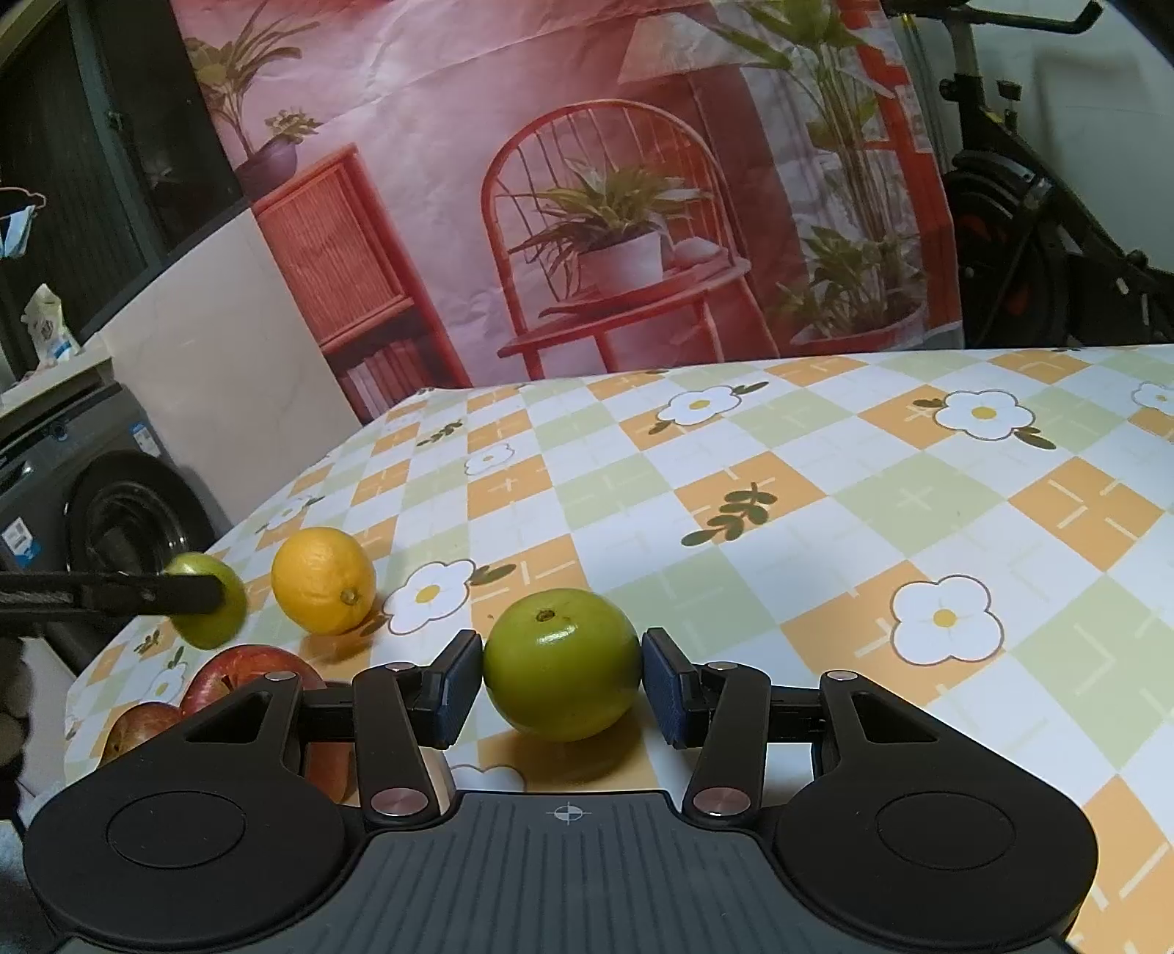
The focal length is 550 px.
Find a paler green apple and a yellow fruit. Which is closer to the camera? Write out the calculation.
Paler green apple: pixel (564, 650), depth ≈ 13.2 cm
Yellow fruit: pixel (323, 577), depth ≈ 24.9 cm
Comparison: 13.2 < 24.9
Closer: paler green apple
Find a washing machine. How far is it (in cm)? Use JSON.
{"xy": [92, 492], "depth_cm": 85.7}
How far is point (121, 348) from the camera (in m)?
1.041
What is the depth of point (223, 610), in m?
0.225
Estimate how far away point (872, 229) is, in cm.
82.4
